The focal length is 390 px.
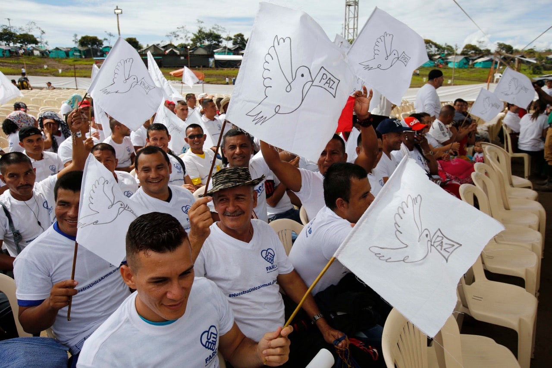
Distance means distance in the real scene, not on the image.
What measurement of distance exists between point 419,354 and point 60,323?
2081mm

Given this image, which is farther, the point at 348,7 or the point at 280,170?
the point at 348,7

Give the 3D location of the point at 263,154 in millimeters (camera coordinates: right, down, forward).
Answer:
(-105, -243, 3244)

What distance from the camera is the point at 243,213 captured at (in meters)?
2.30

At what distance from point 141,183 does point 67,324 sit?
1.29 meters

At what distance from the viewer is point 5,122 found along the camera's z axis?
6254 mm

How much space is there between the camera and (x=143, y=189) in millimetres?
3271

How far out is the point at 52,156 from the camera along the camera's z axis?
4.82 meters

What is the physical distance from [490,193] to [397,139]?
4.05 ft

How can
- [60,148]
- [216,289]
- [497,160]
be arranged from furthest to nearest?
1. [497,160]
2. [60,148]
3. [216,289]

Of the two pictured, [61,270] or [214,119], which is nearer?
[61,270]

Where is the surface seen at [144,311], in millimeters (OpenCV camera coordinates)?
(-550, 531, 1636)

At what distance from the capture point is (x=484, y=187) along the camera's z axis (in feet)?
15.3

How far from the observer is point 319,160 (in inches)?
148

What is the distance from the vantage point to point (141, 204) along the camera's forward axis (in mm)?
3152

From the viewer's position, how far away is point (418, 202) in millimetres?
1593

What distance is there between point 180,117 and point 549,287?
25.0ft

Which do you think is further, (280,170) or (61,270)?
(280,170)

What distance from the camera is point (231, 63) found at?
1641 inches

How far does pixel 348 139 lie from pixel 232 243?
11.4 ft

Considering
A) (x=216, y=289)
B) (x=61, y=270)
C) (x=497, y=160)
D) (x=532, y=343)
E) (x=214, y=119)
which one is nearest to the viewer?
(x=216, y=289)

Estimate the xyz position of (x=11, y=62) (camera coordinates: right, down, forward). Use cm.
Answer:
(-2651, -1216, 3934)

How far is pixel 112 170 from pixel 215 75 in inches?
1330
